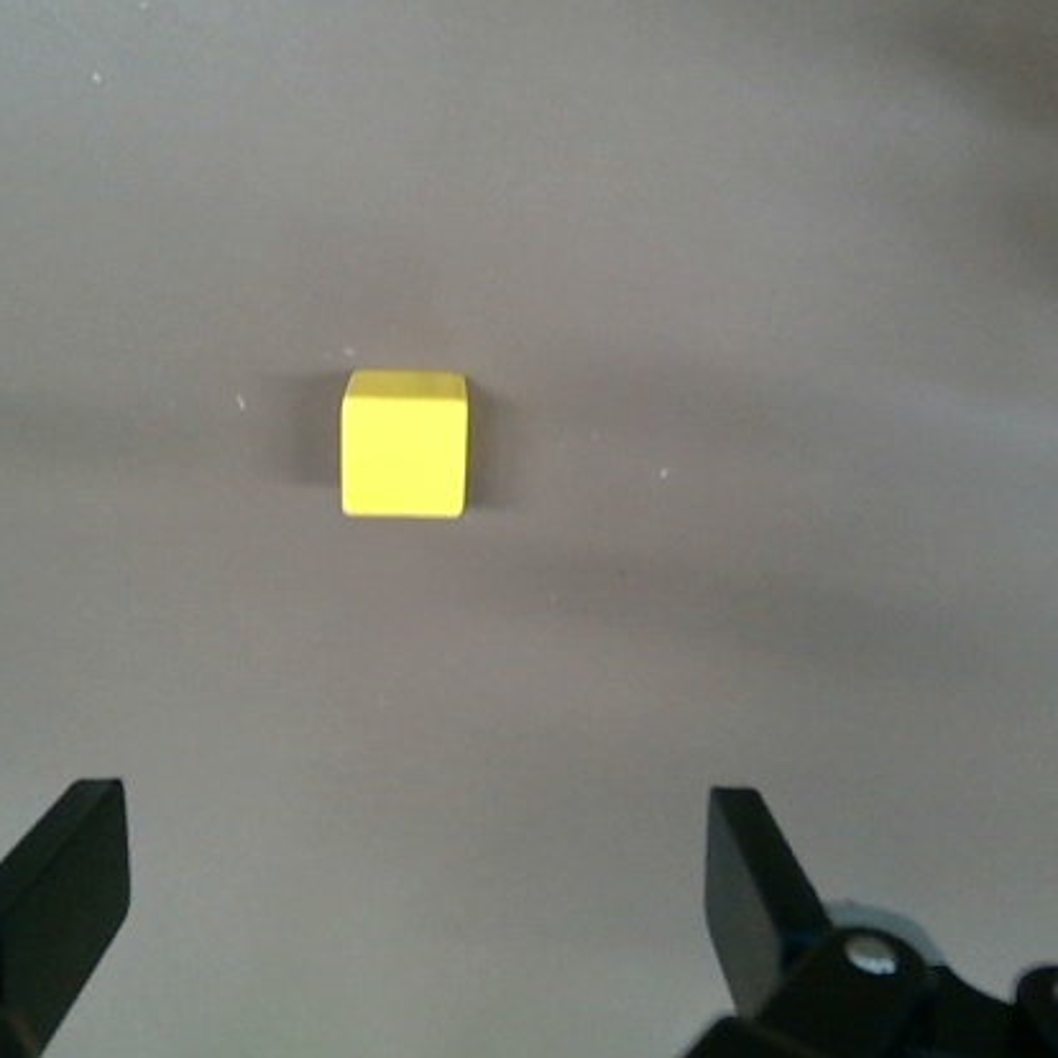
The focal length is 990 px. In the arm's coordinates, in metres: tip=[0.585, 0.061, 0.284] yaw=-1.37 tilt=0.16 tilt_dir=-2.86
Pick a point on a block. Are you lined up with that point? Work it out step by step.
Block: at (405, 445)
Spot straight below the gripper: (450, 435)
Error right in the image ≈ -0.019 m
Error up in the image ≈ -0.003 m
Image right, in the arm's axes = (cos(yaw), sin(yaw)) = (cos(-1.37), sin(-1.37)) = (0.199, -0.980)
Image up, in the arm's axes = (-sin(yaw), cos(yaw)) = (0.980, 0.199)
Move = error right × image right + error up × image up = -0.019 × (0.199, -0.980) + (-0.003) × (0.980, 0.199) = (-0.007, 0.018) m
Target = tip + move = (0.585, 0.061) + (-0.007, 0.018) = (0.578, 0.079) m
Distance to move = √((-0.007)² + 0.018²) = 0.019 m
Lined up (within 0.02 m)? 0.019 < 0.02, so yes
